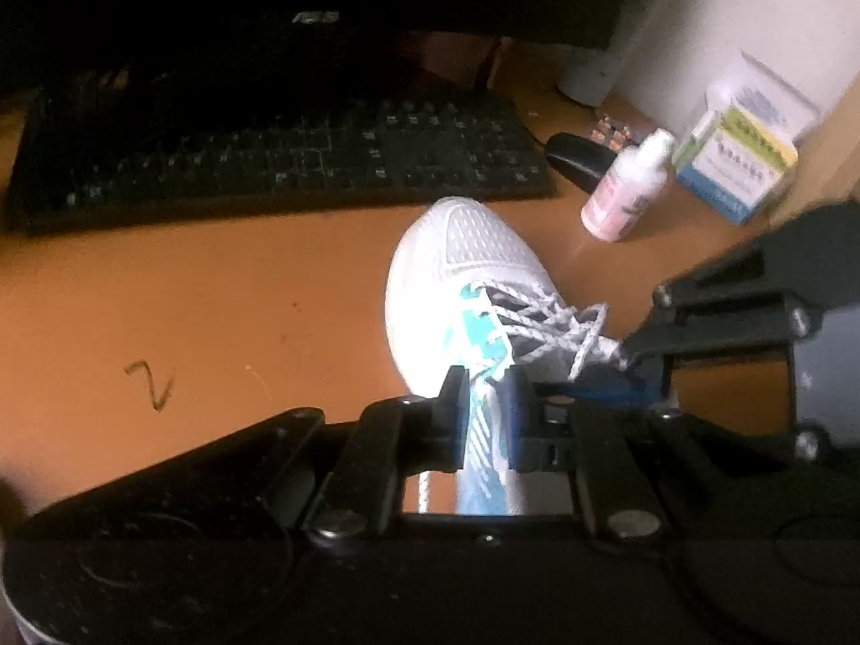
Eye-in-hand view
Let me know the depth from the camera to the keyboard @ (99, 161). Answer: It's 25.1cm away.
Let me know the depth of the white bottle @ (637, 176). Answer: It's 37.2cm away.
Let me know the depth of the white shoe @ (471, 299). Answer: It's 23.7cm away.
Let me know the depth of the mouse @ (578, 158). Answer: It's 45.0cm away.
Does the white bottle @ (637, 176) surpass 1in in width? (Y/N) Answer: Y
